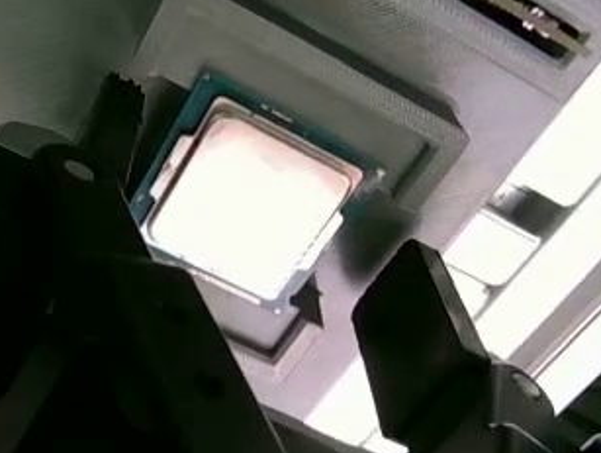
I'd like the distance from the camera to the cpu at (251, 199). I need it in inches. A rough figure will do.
6 inches
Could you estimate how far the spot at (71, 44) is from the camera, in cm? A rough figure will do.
14 centimeters
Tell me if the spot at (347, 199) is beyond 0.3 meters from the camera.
no
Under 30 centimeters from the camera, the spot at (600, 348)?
yes
